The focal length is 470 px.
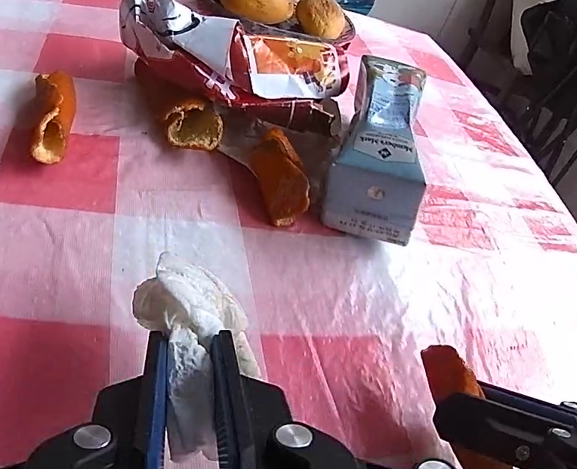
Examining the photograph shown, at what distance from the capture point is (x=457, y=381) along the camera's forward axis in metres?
0.16

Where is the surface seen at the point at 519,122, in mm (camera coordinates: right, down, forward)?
(699, -316, 1231)

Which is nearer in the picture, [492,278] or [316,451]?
[316,451]

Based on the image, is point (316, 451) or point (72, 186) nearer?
point (316, 451)

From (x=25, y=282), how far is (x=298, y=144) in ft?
0.48

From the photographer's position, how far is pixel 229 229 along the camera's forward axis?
20.4 centimetres

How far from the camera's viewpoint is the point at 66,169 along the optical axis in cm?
19.1

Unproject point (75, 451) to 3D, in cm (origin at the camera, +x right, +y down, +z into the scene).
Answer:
(-3.4, 3.8, 6.7)

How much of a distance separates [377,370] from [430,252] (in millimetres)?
88

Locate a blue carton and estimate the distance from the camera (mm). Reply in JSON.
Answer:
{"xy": [378, 161], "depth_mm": 201}

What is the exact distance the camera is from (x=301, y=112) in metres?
0.23

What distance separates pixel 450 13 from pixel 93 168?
4.809ft

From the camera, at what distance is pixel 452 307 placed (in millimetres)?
226

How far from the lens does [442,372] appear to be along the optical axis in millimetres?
162

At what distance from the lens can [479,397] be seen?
14.5 cm

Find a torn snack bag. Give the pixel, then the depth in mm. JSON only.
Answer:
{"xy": [239, 63], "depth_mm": 219}

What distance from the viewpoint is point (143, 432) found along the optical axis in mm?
76

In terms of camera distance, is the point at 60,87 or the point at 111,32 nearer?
the point at 60,87

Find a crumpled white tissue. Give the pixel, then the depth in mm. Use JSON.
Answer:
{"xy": [189, 313], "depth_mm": 115}

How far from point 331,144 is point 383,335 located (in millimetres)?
103

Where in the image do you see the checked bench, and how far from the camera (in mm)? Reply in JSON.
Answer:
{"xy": [4, 267], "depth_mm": 148}

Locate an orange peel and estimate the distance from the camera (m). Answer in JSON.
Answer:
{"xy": [53, 109], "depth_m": 0.187}
